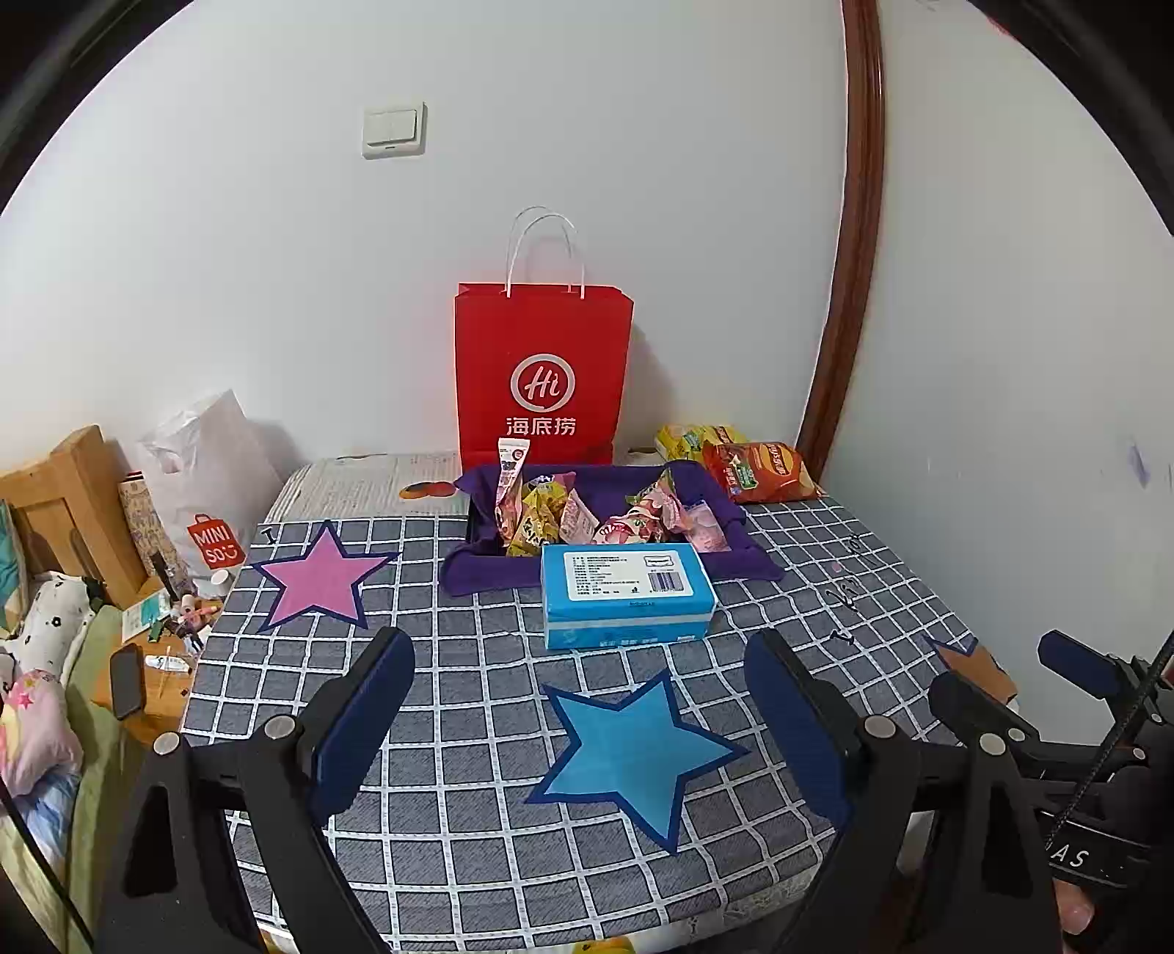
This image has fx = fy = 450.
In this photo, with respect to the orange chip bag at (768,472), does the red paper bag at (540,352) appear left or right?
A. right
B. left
B
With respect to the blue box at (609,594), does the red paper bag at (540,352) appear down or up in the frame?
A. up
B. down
A
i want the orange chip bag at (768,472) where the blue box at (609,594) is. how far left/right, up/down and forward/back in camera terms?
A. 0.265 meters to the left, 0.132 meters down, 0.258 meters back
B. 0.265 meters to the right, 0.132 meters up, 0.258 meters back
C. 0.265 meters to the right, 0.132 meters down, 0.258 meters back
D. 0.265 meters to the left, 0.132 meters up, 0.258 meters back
A
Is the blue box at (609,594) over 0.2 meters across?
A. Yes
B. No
B
